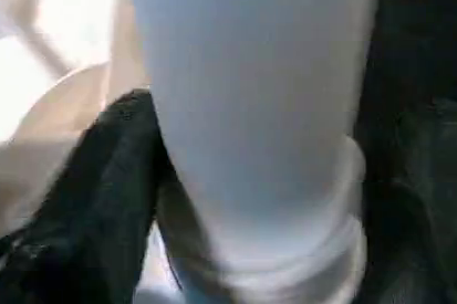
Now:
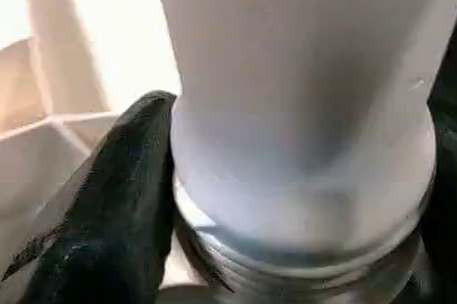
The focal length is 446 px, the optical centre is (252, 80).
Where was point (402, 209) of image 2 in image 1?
[277, 280]
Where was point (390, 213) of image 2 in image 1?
[265, 281]
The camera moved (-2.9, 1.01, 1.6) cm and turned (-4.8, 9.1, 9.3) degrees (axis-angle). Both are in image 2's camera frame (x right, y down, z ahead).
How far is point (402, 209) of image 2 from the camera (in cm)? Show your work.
Same point in image 1: (277, 280)
Lens distortion: small
Without the rotation = (277, 280) rotated by (4.8, -9.1, -9.3) degrees = (235, 236)
Disparity in x = 235 − 402 = -167 px
Pixels from centre = 235 − 252 = -17 px
Depth = (focal length × move right − pixels from centre × move ahead) / disparity = (446 × (-2.9) − (-17) × 1.6) / (-167) = (-1293.4 − (-27.2)) / (-167) = -1266.2 / (-167) = 7.6 cm
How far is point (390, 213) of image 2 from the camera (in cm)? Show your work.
Same point in image 1: (265, 281)
Lens distortion: small
Without the rotation = (265, 281) rotated by (4.8, -9.1, -9.3) degrees = (223, 239)
Disparity in x = 223 − 390 = -167 px
Pixels from centre = 223 − 252 = -29 px
Depth = (focal length × move right − pixels from centre × move ahead) / disparity = (446 × (-2.9) − (-29) × 1.6) / (-167) = (-1293.4 − (-46.4)) / (-167) = -1247 / (-167) = 7.5 cm
